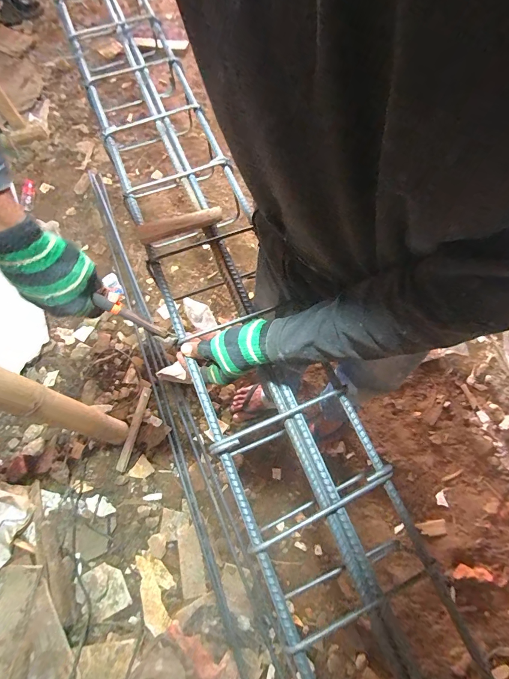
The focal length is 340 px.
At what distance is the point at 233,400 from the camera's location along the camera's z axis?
3.984 ft

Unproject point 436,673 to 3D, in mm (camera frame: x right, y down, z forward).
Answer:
(529, 971, 992)

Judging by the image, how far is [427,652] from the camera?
3.255 ft

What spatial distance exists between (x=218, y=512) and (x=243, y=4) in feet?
4.001

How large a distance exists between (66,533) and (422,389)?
1.321m

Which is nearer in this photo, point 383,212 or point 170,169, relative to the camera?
point 383,212

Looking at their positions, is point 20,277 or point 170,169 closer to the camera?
point 20,277

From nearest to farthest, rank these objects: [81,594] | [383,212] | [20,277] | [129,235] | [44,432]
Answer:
[383,212], [20,277], [81,594], [44,432], [129,235]

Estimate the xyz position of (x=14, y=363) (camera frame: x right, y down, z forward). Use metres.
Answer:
(-1.397, 0.142, 1.989)

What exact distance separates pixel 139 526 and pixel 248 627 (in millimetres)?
452

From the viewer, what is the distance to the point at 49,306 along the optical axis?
41.3 cm

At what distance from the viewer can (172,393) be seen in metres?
1.252

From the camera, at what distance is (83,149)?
1.651 meters

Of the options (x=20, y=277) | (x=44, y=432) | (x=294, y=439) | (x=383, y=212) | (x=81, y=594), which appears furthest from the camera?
(x=44, y=432)

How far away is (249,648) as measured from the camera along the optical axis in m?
1.012

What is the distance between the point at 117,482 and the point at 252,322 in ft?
3.270

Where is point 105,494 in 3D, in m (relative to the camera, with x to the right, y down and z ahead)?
(-0.508, 0.526, 1.162)

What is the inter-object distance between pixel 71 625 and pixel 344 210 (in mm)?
1361

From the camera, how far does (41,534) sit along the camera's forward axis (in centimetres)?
109.8

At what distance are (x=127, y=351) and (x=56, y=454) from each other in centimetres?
43.3

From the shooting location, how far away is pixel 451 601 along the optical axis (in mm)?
1051

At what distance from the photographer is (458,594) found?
1.078 metres

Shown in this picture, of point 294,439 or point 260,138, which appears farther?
point 294,439
